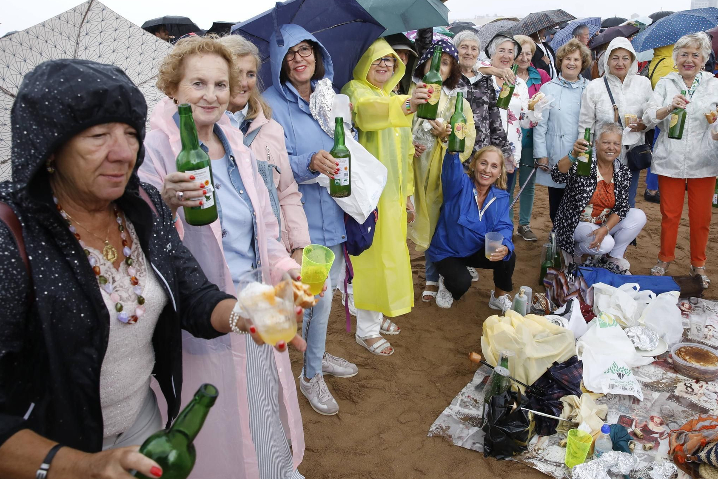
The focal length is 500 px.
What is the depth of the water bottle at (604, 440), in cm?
315.4
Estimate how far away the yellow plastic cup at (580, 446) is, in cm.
310.0
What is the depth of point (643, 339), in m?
4.20
